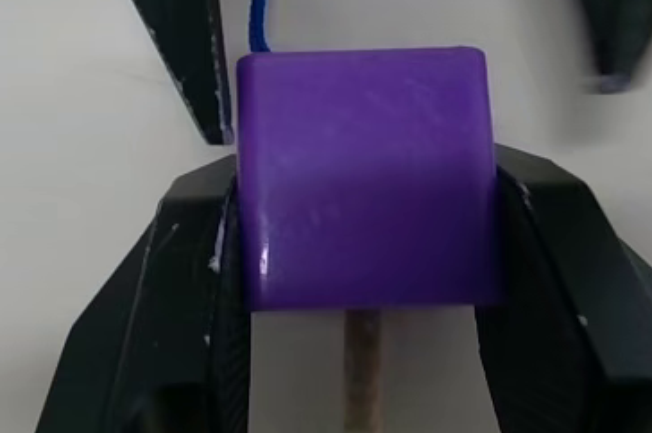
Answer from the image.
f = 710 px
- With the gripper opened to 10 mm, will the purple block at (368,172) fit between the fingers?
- no
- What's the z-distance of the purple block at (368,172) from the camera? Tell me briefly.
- In camera coordinates, the purple block at (368,172) has a depth of 78 mm.
